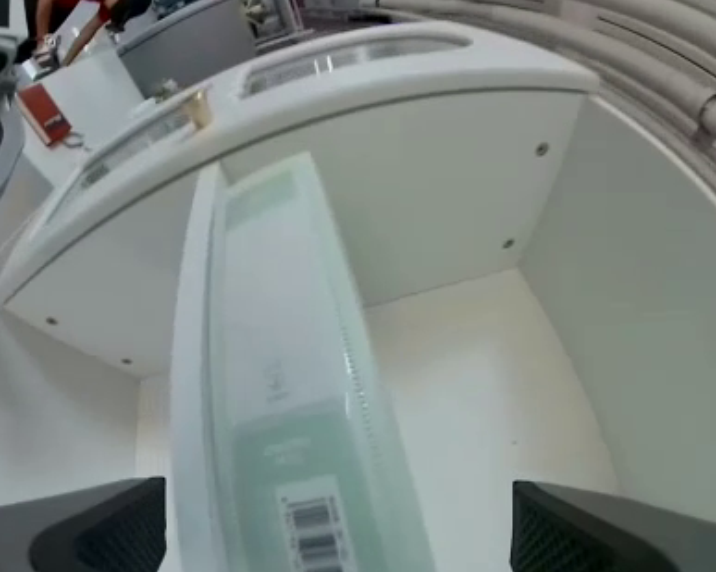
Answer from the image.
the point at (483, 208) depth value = 274 millimeters
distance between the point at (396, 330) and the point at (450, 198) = 164 millimeters
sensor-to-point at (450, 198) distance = 257 millimeters
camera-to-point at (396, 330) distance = 341 millimeters
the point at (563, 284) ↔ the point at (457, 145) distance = 199 millimeters
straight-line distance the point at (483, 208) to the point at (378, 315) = 173 millimeters
